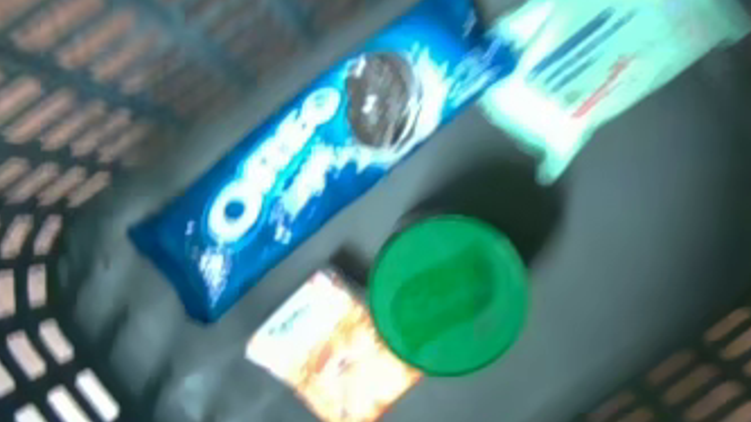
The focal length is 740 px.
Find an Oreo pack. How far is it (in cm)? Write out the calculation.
Location: (310, 161)
Endpoints: (167, 279), (482, 23)
Span in the image = sqrt((482 - 167)**2 + (279 - 23)**2) = 406 px
Actual span ~ 19.6 cm
Distance from the camera = focal length * actual span / span in the image = 740 * 19.6 / 406 = 35.7 cm
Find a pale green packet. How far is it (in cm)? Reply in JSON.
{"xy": [637, 12], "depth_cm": 36.7}
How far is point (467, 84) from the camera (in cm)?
35.3
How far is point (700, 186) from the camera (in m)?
0.382
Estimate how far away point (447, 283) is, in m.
0.295
